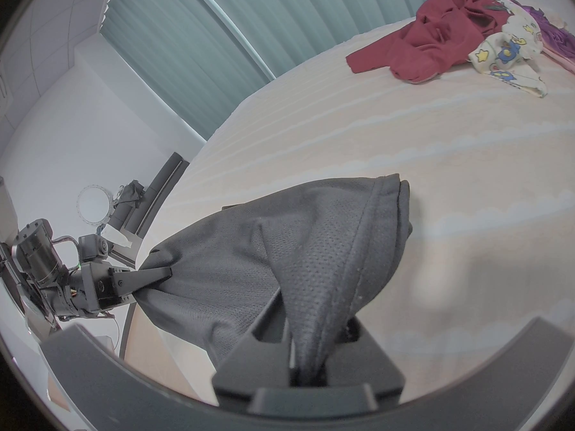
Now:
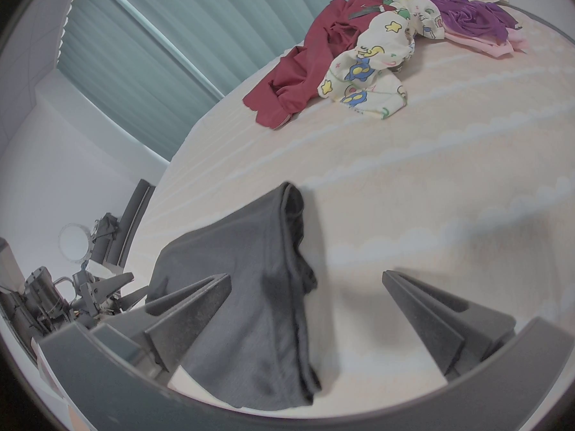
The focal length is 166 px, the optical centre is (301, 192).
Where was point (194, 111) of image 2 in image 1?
[241, 90]
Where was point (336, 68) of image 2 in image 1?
[494, 42]
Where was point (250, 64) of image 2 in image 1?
[308, 49]
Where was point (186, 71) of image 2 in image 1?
[240, 48]
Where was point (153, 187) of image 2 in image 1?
[186, 161]
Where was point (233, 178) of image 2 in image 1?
[368, 123]
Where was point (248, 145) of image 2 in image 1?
[375, 96]
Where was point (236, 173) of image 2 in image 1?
[372, 119]
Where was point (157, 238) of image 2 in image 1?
[202, 203]
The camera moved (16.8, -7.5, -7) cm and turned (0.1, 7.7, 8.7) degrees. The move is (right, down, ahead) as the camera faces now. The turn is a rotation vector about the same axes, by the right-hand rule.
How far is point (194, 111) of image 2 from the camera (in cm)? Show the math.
Match in image 1: (241, 90)
Lens distortion: too large to triangulate
Depth by eye ≈ 151.7 cm
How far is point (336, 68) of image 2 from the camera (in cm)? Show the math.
Match in image 1: (494, 42)
Lens distortion: too large to triangulate
Depth by eye ≈ 18.6 cm
